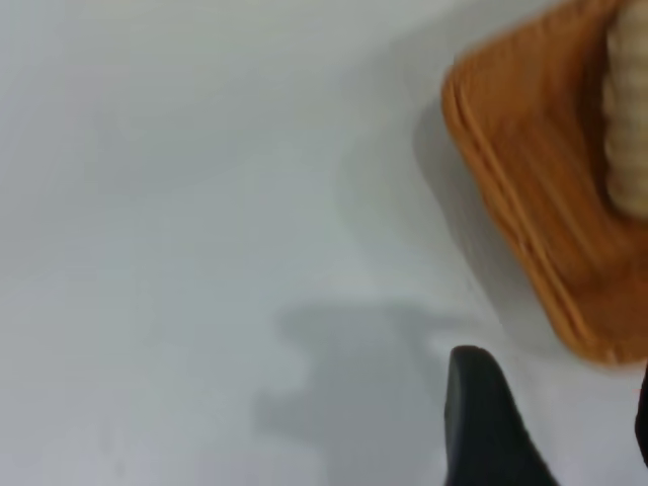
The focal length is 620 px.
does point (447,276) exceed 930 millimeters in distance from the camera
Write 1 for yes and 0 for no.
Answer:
0
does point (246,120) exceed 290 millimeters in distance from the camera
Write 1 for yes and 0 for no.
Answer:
1
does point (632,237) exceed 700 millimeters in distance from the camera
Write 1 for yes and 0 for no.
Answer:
0
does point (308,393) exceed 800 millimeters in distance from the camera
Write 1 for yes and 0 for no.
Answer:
0
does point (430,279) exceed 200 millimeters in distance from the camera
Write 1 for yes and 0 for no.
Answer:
1
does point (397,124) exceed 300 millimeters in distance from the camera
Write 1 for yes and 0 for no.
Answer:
1
